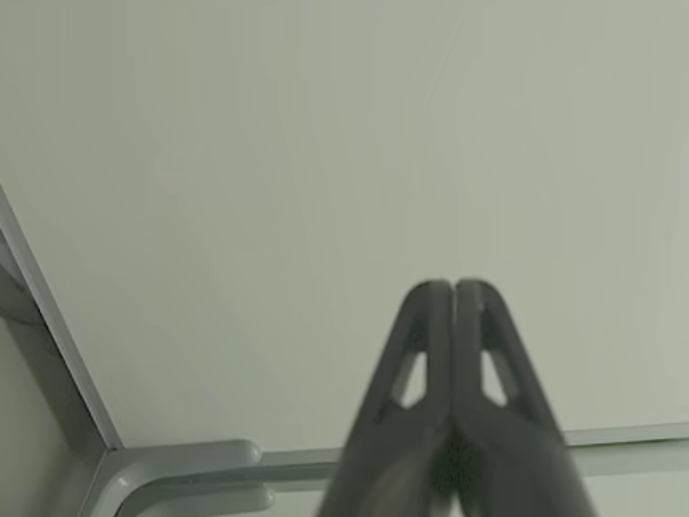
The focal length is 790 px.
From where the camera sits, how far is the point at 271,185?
76.6cm

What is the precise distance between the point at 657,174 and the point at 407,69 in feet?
0.837

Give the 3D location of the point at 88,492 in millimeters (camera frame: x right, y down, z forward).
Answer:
(-289, 269, 957)

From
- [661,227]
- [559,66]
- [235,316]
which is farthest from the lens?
[235,316]

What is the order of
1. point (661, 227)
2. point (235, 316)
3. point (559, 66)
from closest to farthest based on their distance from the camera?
point (559, 66) → point (661, 227) → point (235, 316)

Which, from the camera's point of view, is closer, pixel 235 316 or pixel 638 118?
pixel 638 118

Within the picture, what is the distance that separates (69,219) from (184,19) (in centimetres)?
24.8

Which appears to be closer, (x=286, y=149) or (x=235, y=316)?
(x=286, y=149)

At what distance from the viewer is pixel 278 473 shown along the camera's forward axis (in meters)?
0.996

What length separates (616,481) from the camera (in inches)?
36.44

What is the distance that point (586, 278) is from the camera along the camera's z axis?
775mm

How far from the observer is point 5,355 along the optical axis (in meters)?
0.928

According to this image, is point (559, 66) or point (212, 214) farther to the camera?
point (212, 214)

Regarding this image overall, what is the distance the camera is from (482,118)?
2.287ft

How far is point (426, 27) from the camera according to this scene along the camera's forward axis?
0.661 m

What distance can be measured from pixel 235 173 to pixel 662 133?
40.1 cm

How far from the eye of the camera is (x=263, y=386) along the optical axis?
915 millimetres

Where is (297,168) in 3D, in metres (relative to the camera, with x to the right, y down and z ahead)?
(-0.041, -0.086, 0.752)

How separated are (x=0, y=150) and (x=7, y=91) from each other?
0.212ft

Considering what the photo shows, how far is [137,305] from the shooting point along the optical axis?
0.872 meters

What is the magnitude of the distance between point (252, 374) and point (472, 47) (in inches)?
17.63

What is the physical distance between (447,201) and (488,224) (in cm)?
4.8

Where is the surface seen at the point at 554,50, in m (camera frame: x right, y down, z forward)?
(0.182, -0.181, 0.654)
